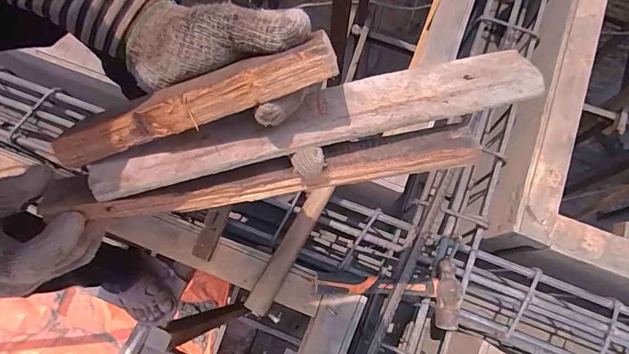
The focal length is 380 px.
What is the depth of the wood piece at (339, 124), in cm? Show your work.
Endpoints: (86, 178), (537, 69)
Actual size ≈ 36.3 cm
Size in the image = √((537 − 86)² + (178 − 69)²) = 464 px
Distance from the camera = focal length × actual size / size in the image = 380 × 36.3 / 464 = 29.7 cm
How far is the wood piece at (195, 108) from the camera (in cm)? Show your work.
Endpoints: (55, 156), (334, 50)
Actual size ≈ 19.1 cm
Size in the image = √((334 − 55)² + (156 − 50)²) = 298 px
Distance from the camera = focal length × actual size / size in the image = 380 × 19.1 / 298 = 24.4 cm
